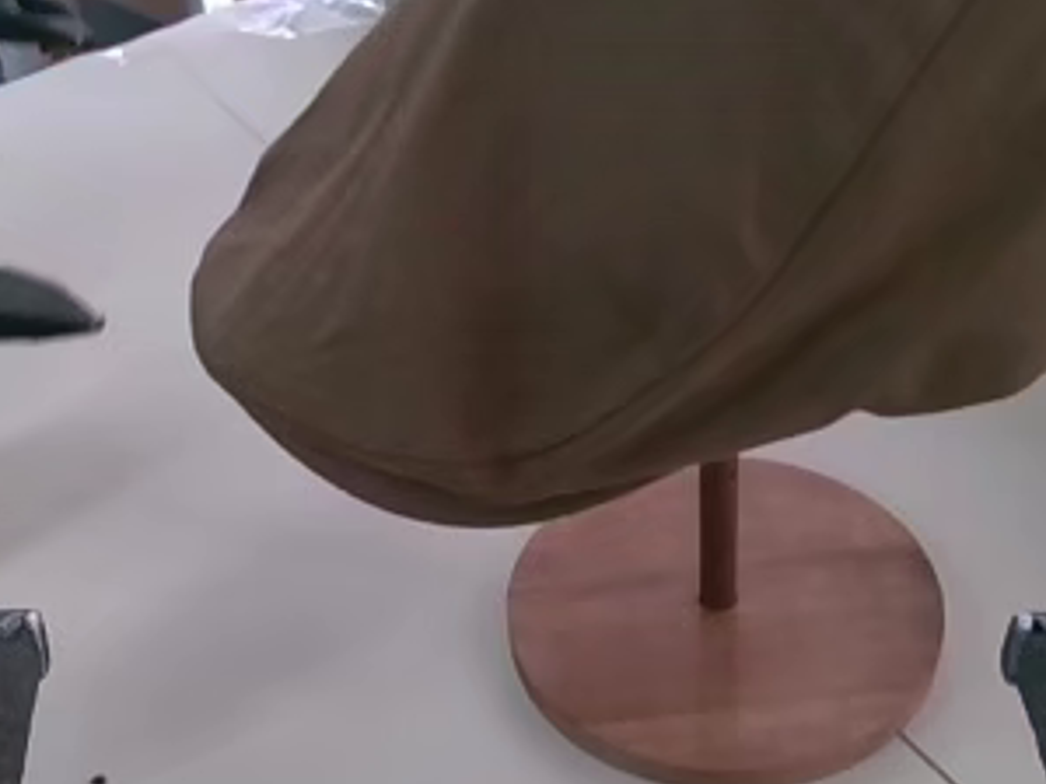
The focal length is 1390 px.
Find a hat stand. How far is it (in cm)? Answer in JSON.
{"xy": [722, 631], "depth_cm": 43.3}
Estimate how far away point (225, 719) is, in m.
0.446
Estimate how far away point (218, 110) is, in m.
0.763
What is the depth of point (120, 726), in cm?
44.9
